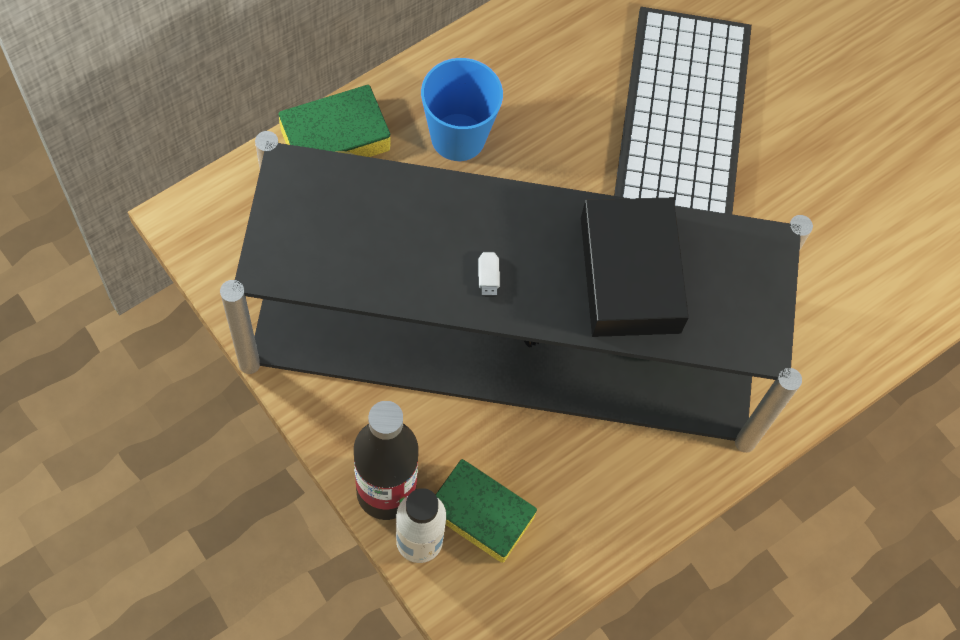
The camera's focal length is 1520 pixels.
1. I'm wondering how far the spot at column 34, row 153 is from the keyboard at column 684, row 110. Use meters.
1.23
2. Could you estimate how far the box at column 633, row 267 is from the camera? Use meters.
1.38
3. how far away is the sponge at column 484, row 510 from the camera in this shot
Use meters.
1.49
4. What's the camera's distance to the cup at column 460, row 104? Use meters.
1.68
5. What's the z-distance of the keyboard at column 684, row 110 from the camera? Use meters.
1.70
